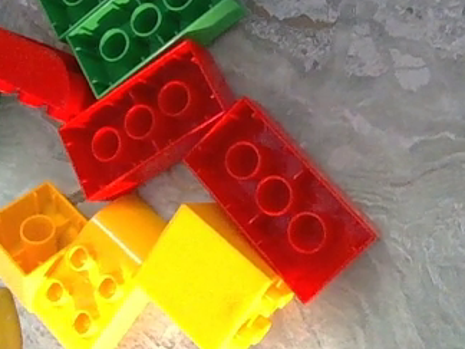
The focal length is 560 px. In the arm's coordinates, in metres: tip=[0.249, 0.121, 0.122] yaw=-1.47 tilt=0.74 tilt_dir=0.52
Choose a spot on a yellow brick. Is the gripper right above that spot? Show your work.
Yellow brick: at (203, 275)
Going straight down, the gripper lands at: (366, 266)
Offset right in the picture ≈ -0.046 m
Offset up in the picture ≈ 0.000 m
Picture right, in the arm's axes = (cos(yaw), sin(yaw)) = (cos(-1.47), sin(-1.47)) = (0.101, -0.995)
Picture up, in the arm's axes = (-sin(yaw), cos(yaw)) = (0.995, 0.101)
Move = offset right · picture right + offset up · picture up = -0.046 · (0.101, -0.995) + 0.000 · (0.995, 0.101) = (-0.005, 0.046) m
Goal = tip + move = (0.249, 0.121) + (-0.005, 0.046) = (0.244, 0.167) m
Length of the move = √((-0.005)² + 0.046²) = 0.046 m
Lined up (within 0.02 m)? 0.046 ≥ 0.02, so no
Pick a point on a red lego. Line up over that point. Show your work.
Red lego: at (293, 214)
Going straight down, the gripper lands at: (366, 266)
Offset right in the picture ≈ -0.020 m
Offset up in the picture ≈ 0.018 m
Picture right, in the arm's axes = (cos(yaw), sin(yaw)) = (cos(-1.47), sin(-1.47)) = (0.101, -0.995)
Picture up, in the arm's axes = (-sin(yaw), cos(yaw)) = (0.995, 0.101)
Move = offset right · picture right + offset up · picture up = -0.020 · (0.101, -0.995) + 0.018 · (0.995, 0.101) = (0.016, 0.022) m
Goal = tip + move = (0.249, 0.121) + (0.016, 0.022) = (0.265, 0.143) m
Length of the move = √(0.016² + 0.022²) = 0.027 m
Lined up to begin with (within 0.02 m)? 0.027 ≥ 0.02, so no
